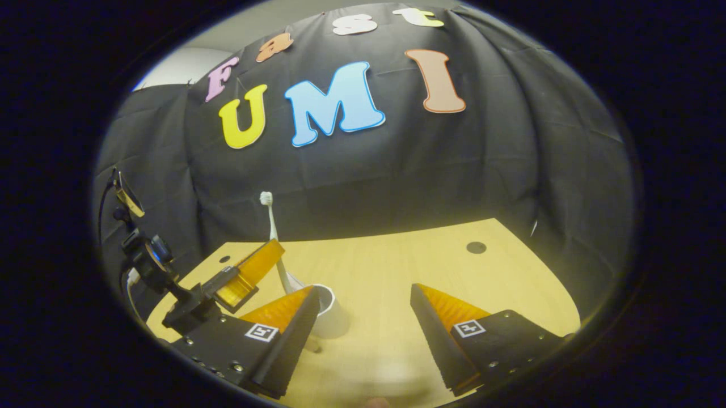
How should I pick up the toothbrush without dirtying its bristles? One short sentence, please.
Grip it by the handle and keep the bristles from touching anything.
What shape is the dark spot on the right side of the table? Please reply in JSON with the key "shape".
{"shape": "round"}
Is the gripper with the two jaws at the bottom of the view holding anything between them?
No, nothing between its jaws
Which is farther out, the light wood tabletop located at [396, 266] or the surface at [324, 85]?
the surface at [324, 85]
